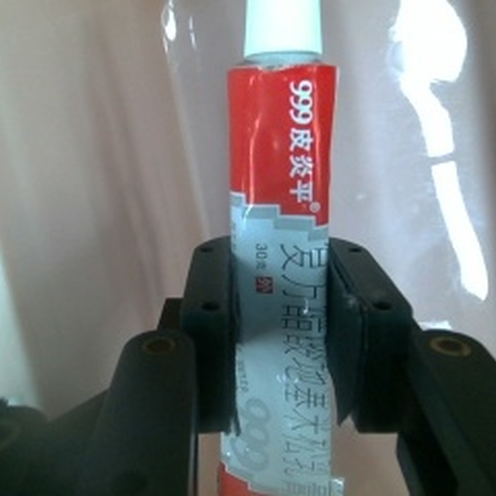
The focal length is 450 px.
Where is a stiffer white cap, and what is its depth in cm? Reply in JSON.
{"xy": [269, 21], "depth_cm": 8.7}
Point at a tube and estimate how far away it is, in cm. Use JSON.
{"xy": [275, 459], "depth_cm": 9.7}
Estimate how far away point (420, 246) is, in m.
0.186
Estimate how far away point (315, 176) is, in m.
0.090
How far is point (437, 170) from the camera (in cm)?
17.9
